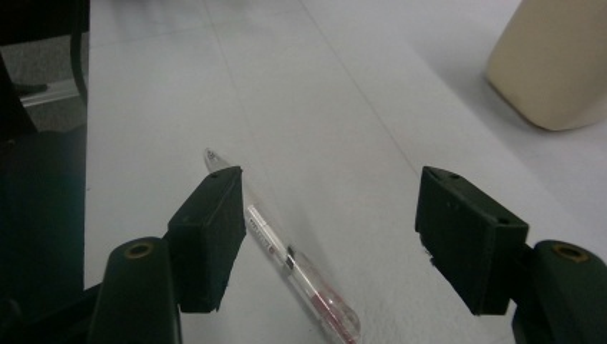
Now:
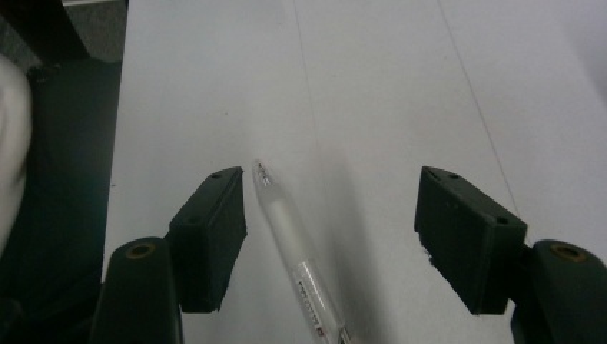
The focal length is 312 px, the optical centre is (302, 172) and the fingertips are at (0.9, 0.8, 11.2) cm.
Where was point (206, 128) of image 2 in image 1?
[164, 139]
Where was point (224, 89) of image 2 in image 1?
[175, 111]
